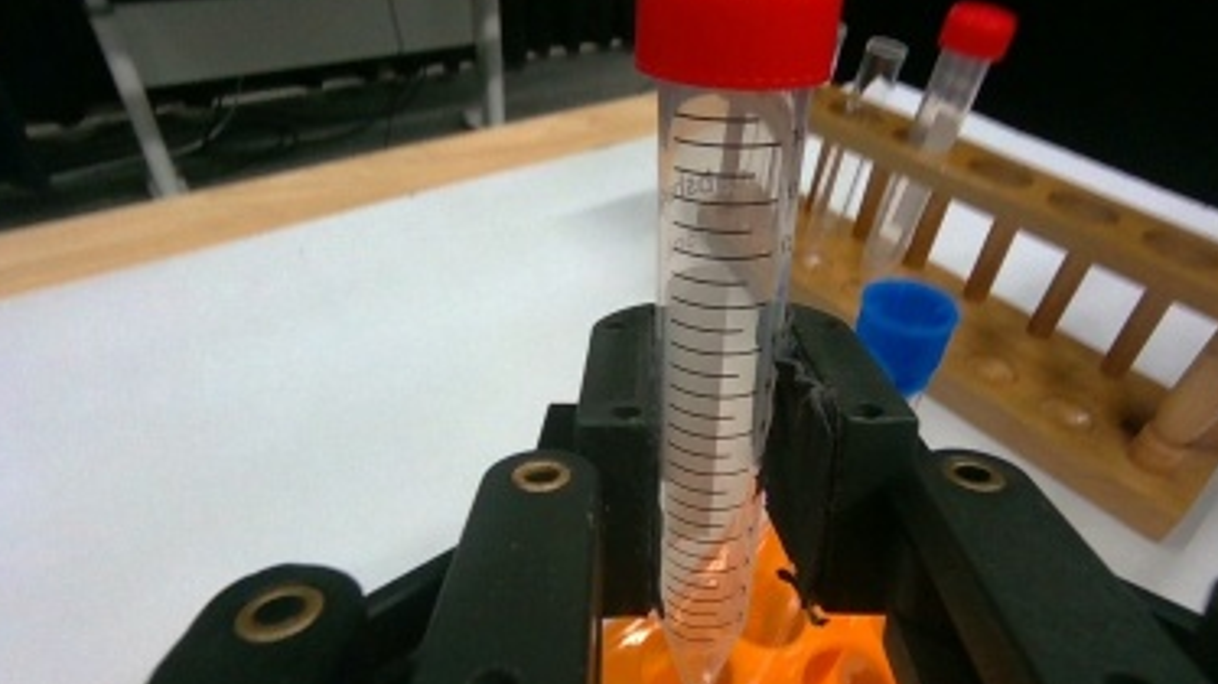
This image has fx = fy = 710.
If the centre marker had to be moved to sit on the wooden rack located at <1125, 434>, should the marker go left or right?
Right.

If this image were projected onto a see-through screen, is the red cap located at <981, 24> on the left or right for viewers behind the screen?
Left.

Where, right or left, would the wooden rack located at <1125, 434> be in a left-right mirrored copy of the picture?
Left.

